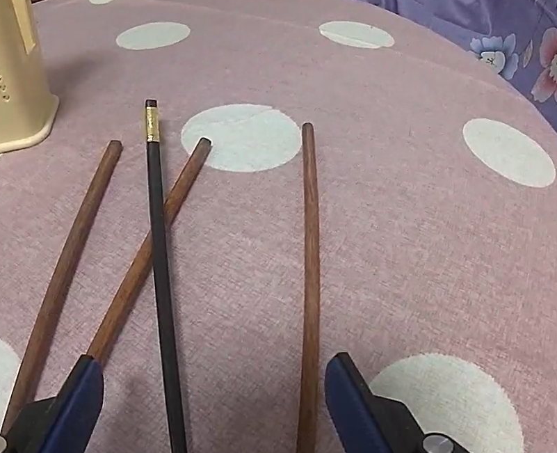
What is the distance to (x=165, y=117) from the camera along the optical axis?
10.08 inches

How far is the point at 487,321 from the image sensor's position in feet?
0.54

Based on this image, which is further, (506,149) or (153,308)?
(506,149)

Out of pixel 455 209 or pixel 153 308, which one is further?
pixel 455 209

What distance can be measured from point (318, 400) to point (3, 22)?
241mm

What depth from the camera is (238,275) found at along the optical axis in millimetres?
176

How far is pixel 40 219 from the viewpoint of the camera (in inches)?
7.59

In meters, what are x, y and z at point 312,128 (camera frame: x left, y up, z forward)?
(-0.021, 0.057, 0.246)

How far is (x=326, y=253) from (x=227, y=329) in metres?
0.06

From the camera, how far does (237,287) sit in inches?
6.79

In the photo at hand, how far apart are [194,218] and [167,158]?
0.05 m

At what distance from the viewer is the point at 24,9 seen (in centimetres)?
20.8

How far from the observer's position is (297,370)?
14.8 centimetres

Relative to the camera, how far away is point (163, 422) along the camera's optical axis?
0.431 feet

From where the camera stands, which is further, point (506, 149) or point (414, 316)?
point (506, 149)

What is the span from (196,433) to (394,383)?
73mm

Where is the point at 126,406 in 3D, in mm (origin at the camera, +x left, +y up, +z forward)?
(52, -63, 134)

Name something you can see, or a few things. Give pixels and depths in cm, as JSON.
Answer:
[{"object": "black chopstick", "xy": [164, 303], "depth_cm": 16.1}]
